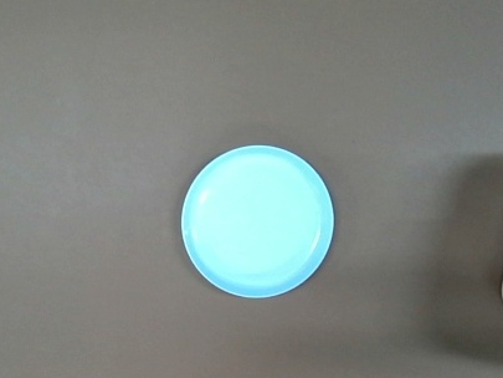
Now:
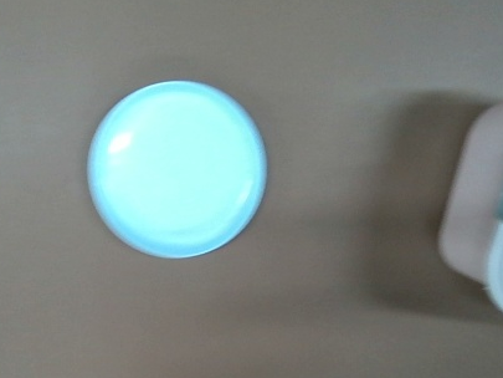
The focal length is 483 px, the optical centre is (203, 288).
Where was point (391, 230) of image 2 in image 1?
[454, 280]
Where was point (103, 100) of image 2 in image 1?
[195, 160]
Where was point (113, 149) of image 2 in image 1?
[201, 202]
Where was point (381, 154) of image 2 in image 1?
[444, 211]
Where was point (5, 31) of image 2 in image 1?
[118, 104]
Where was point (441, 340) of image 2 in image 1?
out of view
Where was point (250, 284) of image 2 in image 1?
[317, 325]
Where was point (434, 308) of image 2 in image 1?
[497, 357]
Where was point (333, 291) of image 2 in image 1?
[396, 335]
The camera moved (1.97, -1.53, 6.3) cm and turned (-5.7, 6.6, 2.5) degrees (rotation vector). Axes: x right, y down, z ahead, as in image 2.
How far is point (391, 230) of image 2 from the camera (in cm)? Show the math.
Match in image 1: (454, 280)
Lens distortion: small
Without the rotation = (454, 280) rotated by (5.7, -6.6, -2.5) degrees = (387, 224)
Parallax in y = 224 - 230 = -6 px, too small to triangulate
Depth: about 56.8 cm
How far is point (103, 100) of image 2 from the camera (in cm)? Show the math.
Match in image 1: (195, 160)
Lens distortion: small
Without the rotation = (195, 160) rotated by (5.7, -6.6, -2.5) degrees = (131, 107)
Parallax in x = 131 - 103 = 28 px
Pixels from centre = 131 - 203 = -72 px
Depth = (focal length * move right - pixels from centre * move ahead) / parallax = (483 * 1.97 - (-72) * 6.3) / 28 = (951.51 - (-453.6)) / 28 = 1405.11 / 28 = 50.2 cm
